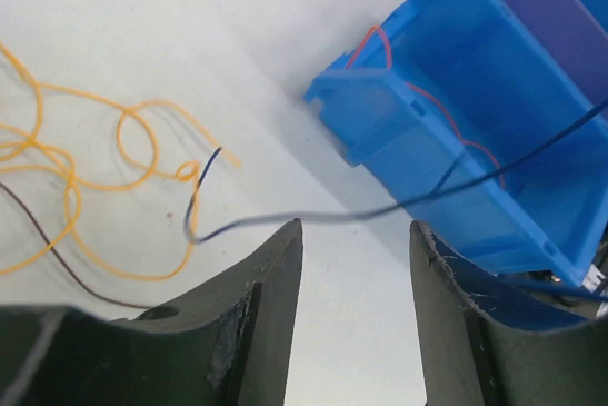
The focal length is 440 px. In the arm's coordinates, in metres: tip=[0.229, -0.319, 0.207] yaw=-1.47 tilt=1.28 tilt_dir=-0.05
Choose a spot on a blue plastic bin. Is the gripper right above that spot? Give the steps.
Blue plastic bin: pixel (462, 47)
Going straight down, the gripper lands at: (244, 292)
Gap right in the image: about 0.167 m
Gap up in the image: about 0.218 m
Image right, in the arm's axes = (cos(yaw), sin(yaw)) = (cos(-1.47), sin(-1.47)) = (0.101, -0.995)
Image up, in the arm's axes = (-sin(yaw), cos(yaw)) = (0.995, 0.101)
Move = gap right * image right + gap up * image up = 0.167 * (0.101, -0.995) + 0.218 * (0.995, 0.101) = (0.234, -0.144) m
New position = tip + move = (0.229, -0.319) + (0.234, -0.144) = (0.463, -0.463) m
Distance to move = sqrt(0.234^2 + (-0.144)^2) = 0.275 m
Lined up (within 0.02 m)? 0.275 >= 0.02, so no
